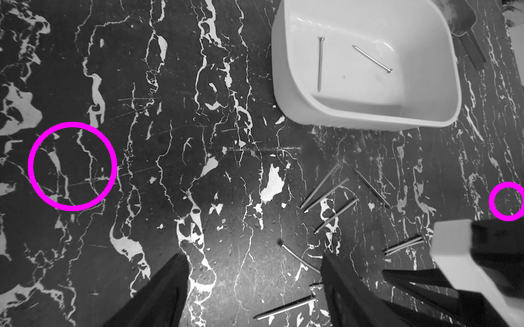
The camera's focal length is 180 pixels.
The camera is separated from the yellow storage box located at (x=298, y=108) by 181 mm.
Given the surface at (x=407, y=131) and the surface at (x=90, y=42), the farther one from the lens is the surface at (x=407, y=131).
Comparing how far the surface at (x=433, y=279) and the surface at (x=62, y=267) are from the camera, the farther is the surface at (x=433, y=279).
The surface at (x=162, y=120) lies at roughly 182 mm from the camera.
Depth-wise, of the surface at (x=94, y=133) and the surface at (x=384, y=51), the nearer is the surface at (x=94, y=133).
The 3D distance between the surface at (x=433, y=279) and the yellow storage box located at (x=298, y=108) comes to 208 mm.
